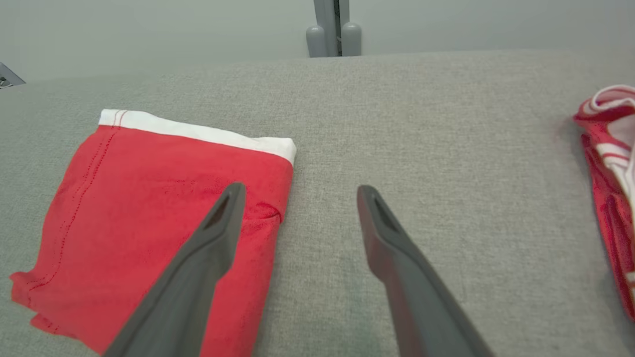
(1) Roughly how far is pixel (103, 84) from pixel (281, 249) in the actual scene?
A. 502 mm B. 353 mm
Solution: B
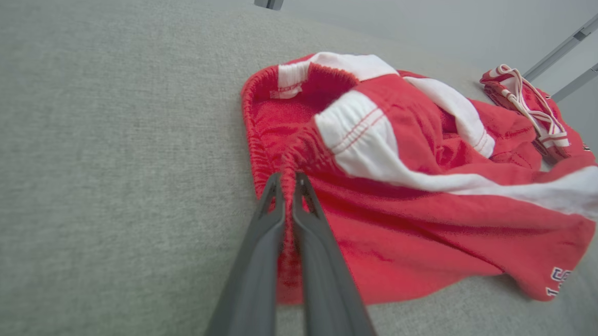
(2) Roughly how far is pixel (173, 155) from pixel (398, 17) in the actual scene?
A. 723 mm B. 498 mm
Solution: A
